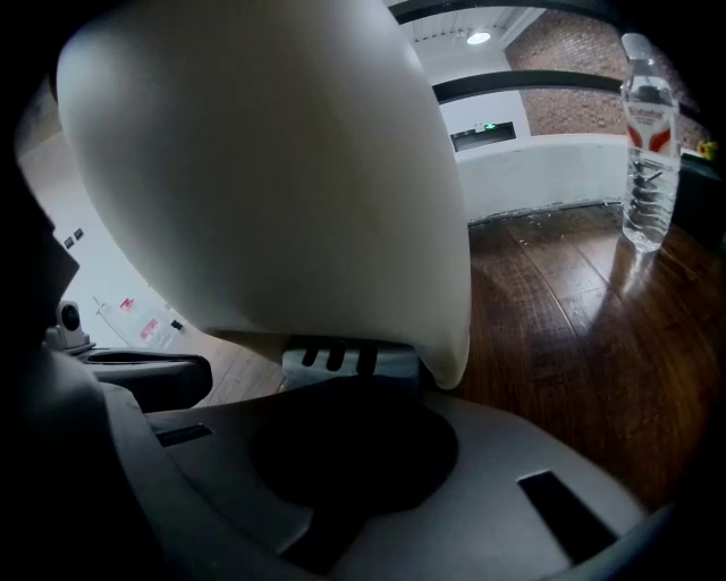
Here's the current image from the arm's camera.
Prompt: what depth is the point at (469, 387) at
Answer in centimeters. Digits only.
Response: 11.6

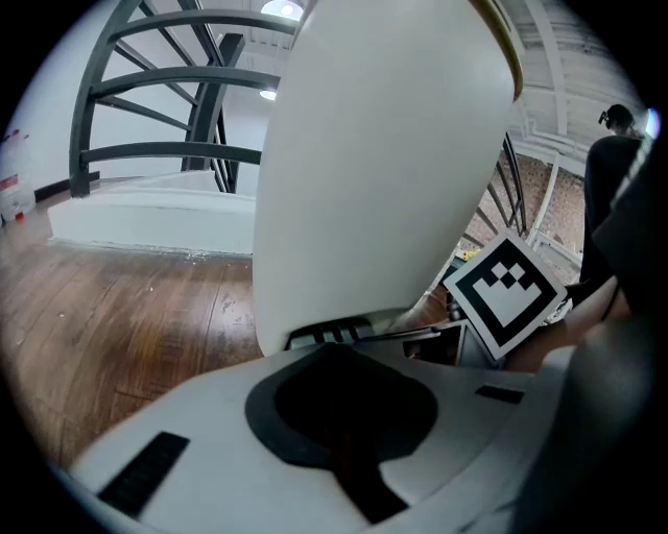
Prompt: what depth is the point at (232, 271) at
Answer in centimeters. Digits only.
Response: 34.7

